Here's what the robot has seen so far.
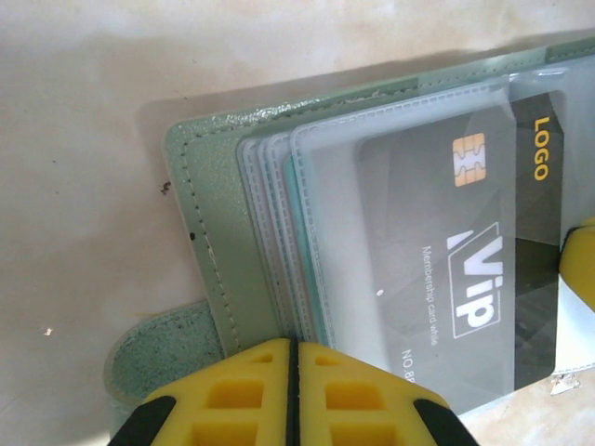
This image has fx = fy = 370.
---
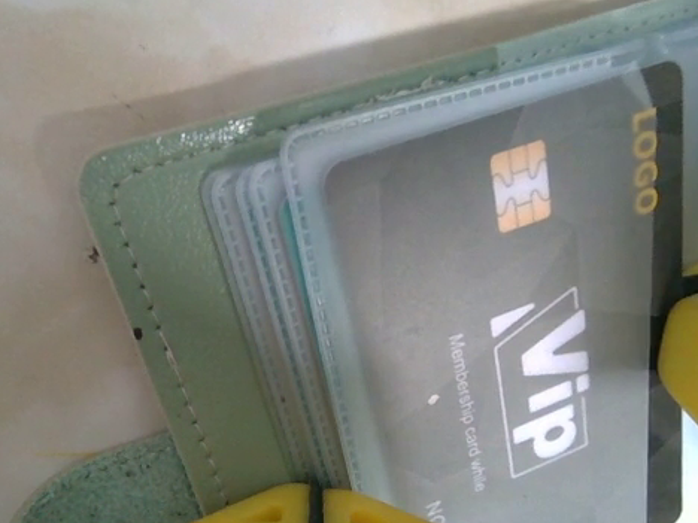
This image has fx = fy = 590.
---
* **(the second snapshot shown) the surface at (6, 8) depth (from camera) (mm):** 66
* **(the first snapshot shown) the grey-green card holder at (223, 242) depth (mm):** 80
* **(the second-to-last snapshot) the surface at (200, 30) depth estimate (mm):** 71
